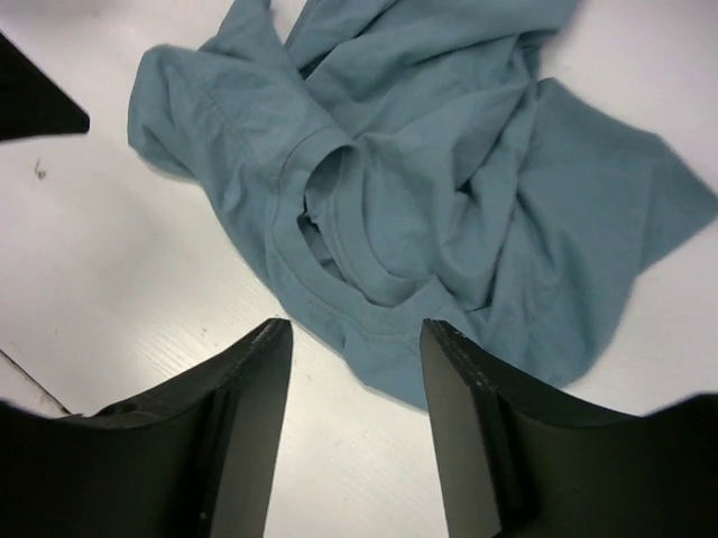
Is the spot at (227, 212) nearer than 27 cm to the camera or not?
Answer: No
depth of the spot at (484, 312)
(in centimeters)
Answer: 32.6 cm
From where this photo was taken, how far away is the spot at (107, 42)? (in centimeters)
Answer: 41.3 cm
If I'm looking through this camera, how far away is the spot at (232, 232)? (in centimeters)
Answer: 35.0 cm
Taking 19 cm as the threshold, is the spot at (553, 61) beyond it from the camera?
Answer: Yes
